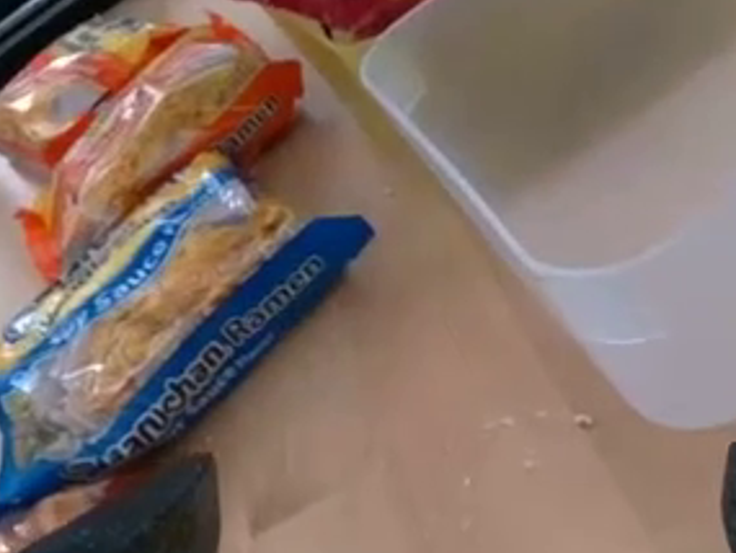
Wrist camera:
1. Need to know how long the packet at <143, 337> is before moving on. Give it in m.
0.120m
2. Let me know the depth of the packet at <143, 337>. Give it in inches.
10.4in
